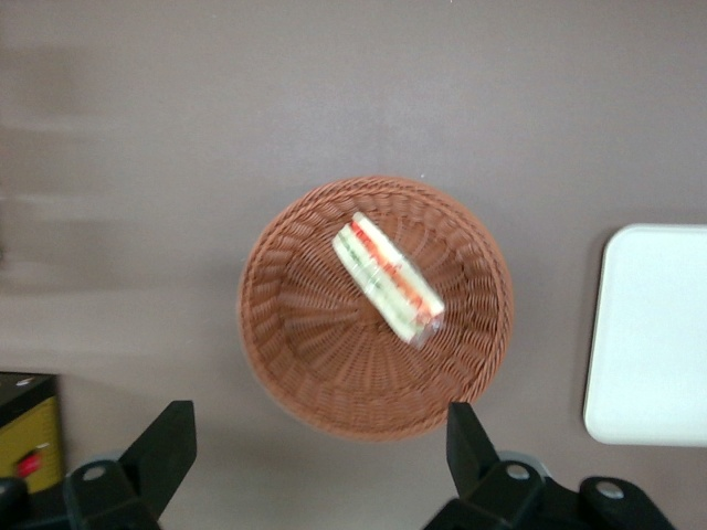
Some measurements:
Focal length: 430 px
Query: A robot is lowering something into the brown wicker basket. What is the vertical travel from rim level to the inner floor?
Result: approx. 4.5 cm
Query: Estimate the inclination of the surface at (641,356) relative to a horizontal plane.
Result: approx. 0 degrees
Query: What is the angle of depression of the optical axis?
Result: approx. 81 degrees
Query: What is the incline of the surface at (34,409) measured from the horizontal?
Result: approx. 88 degrees
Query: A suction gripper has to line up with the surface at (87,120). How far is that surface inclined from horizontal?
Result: approx. 0 degrees
